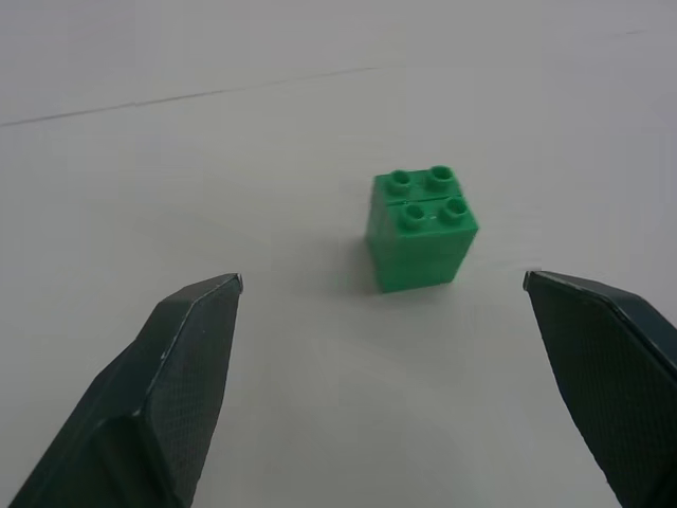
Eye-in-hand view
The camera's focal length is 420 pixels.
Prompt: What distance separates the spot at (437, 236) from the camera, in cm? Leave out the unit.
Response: 13.1

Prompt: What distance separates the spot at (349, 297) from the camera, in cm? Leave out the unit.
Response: 15.0

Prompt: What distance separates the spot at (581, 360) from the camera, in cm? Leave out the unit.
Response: 7.8

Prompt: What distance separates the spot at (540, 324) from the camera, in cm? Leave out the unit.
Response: 9.4

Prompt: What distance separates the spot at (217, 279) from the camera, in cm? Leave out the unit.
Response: 9.2

